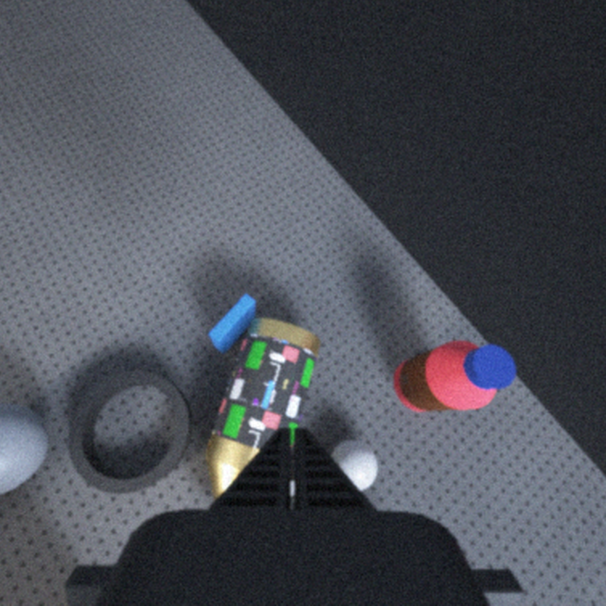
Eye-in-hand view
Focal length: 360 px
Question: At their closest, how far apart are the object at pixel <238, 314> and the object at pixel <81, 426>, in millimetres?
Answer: 50

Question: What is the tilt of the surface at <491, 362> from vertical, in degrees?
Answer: 90

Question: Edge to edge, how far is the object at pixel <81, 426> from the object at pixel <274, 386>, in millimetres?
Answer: 20

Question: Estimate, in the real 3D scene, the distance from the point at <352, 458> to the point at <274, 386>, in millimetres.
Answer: 91

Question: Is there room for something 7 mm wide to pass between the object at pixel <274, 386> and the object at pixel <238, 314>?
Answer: Nope.

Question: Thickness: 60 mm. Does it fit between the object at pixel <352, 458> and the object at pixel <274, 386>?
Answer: Nope.

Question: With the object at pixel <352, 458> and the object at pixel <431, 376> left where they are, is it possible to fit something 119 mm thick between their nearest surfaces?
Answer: Nope.

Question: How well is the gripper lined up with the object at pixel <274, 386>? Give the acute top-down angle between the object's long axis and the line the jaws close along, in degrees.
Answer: 74

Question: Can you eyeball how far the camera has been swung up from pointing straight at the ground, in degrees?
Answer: 20

